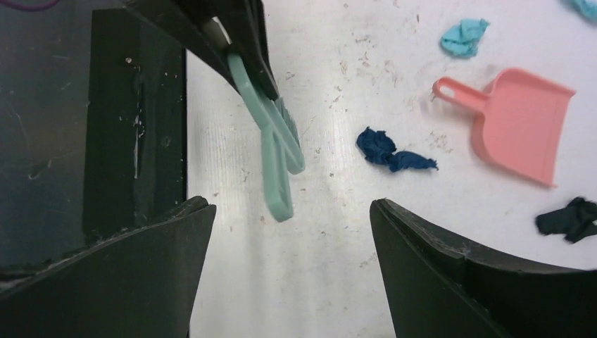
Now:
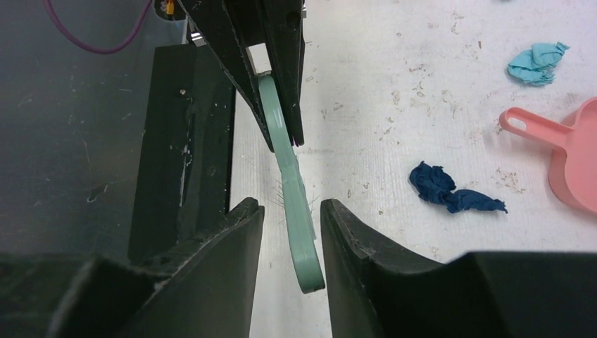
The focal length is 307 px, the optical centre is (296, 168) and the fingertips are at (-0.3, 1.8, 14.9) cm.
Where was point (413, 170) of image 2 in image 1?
[360, 135]
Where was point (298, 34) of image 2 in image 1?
[256, 4]
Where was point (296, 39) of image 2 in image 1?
[254, 9]
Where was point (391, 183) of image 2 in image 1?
[341, 147]
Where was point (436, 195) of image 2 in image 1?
[379, 157]
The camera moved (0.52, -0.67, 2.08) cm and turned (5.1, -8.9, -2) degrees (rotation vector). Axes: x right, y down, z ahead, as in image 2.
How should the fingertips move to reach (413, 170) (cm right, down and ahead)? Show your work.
Same point in image 1: (360, 135)
Lens distortion: small
With the camera's turn undone = (360, 135) rotated by (-5.1, 8.9, 2) degrees = (412, 165)
Shift in y = 165 - 170 = -5 px, too small to triangulate
Depth by eye ≈ 37.2 cm
Right of the camera = (x - centre x) × depth / focal length = (413 - 296) × 37.2 / 307 = 14.2 cm
Down from the camera = (y - centre y) × depth / focal length = (170 - 168) × 37.2 / 307 = 0.2 cm
From the fingertips = (right, down, depth) - fingertips = (14.2, 0.2, 37.2) - (-0.3, 1.8, 14.9) = (14.5, -1.6, 22.3) cm
Between the fingers? no
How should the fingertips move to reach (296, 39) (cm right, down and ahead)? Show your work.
Same point in image 1: (254, 9)
Lens distortion: small, but there's too little parallax to triangulate reliably
Depth by eye ≈ 16.2 cm
Right of the camera = (x - centre x) × depth / focal length = (296 - 296) × 16.2 / 307 = 0.0 cm
Down from the camera = (y - centre y) × depth / focal length = (39 - 168) × 16.2 / 307 = -6.8 cm
From the fingertips = (right, down, depth) - fingertips = (0.0, -6.8, 16.2) - (-0.3, 1.8, 14.9) = (0.3, -8.6, 1.3) cm
Between the fingers? no
